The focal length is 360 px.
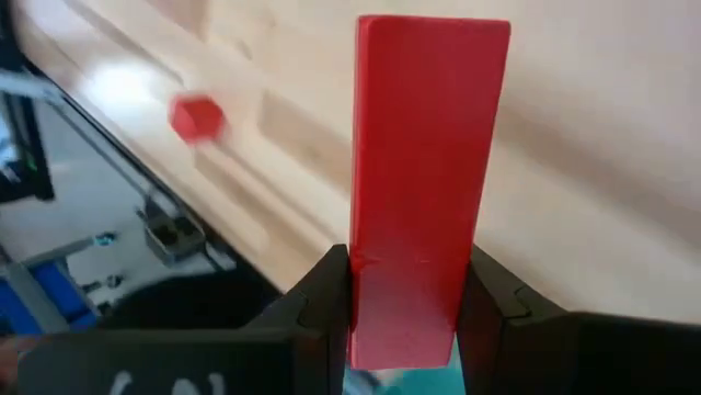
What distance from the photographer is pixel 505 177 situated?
0.196 m

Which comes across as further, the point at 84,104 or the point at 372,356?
the point at 84,104

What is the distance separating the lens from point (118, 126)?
17.52 inches

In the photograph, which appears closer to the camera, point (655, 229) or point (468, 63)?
point (468, 63)

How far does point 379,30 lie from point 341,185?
0.204 m

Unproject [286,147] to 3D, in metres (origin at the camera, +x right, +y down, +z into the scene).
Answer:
(-0.058, -0.043, 0.288)

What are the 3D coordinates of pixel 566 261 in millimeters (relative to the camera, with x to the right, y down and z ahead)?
(114, 33, 193)

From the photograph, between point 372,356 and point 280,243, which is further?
point 280,243

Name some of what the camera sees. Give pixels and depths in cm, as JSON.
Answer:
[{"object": "long red bar block", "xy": [422, 176], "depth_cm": 7.6}]

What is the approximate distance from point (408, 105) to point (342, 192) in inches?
7.94

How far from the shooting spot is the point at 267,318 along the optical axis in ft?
0.204

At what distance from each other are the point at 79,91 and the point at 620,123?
59.6cm

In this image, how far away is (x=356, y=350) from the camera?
0.309 ft

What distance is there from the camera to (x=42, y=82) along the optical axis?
0.488 metres

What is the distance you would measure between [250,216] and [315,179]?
0.347 ft

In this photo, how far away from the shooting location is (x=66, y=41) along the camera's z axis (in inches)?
17.38

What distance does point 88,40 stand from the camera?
40.9cm

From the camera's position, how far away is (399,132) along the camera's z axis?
0.072 m
